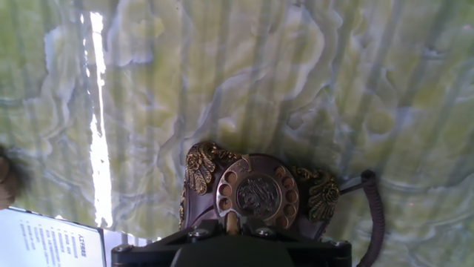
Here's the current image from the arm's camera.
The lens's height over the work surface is 346 millimeters.
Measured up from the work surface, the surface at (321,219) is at 56 millimeters.
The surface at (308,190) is 45 millimeters above the work surface.
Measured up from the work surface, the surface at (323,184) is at 36 millimeters.
